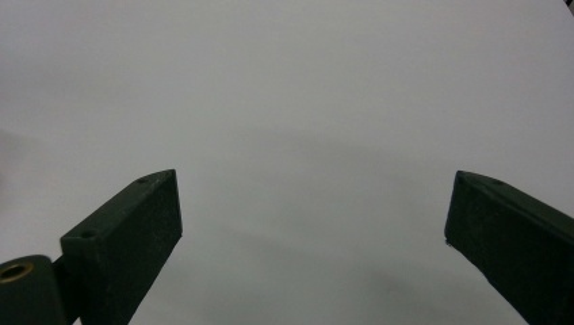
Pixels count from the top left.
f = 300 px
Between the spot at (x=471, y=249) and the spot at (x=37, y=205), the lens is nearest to the spot at (x=471, y=249).
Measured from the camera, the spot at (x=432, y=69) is 0.208 m away.
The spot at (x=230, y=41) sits 0.231 m from the camera.
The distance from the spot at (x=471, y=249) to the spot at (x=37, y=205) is 0.179 m.
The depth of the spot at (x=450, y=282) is 0.116 m.
